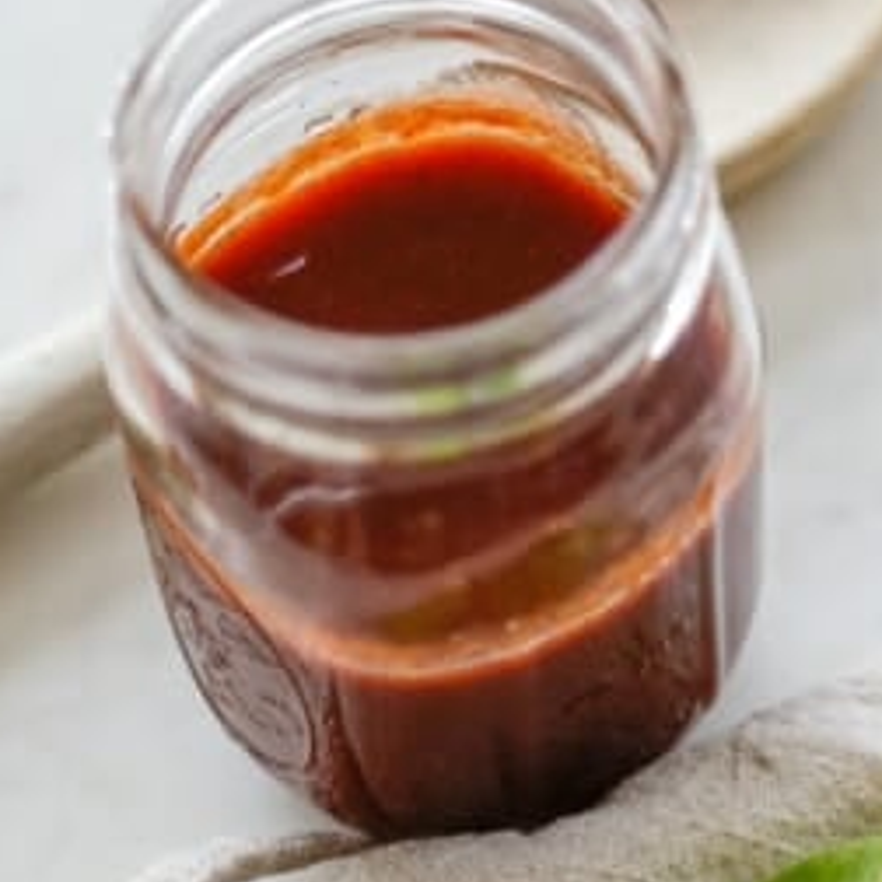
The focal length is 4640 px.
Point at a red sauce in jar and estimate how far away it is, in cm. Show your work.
Pixel: (484, 544)
Edges: (414, 110), (491, 824)
Apparent size = sqrt((491 - 414)^2 + (824 - 110)^2) = 718 px
Physical size ≈ 9.0 cm
Depth = focal length * physical size / apparent size = 4640 * 9.0 / 718 = 58.2 cm
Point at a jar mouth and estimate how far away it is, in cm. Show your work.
Pixel: (467, 344)
Edges: (117, 253), (691, 106)
Apparent size = sqrt((691 - 117)^2 + (253 - 106)^2) = 593 px
Physical size ≈ 6.9 cm
Depth = focal length * physical size / apparent size = 4640 * 6.9 / 593 = 54.0 cm
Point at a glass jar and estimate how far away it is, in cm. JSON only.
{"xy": [446, 453], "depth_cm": 54.6}
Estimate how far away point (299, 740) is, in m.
0.607
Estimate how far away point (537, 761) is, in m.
0.605
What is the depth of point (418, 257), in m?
0.587
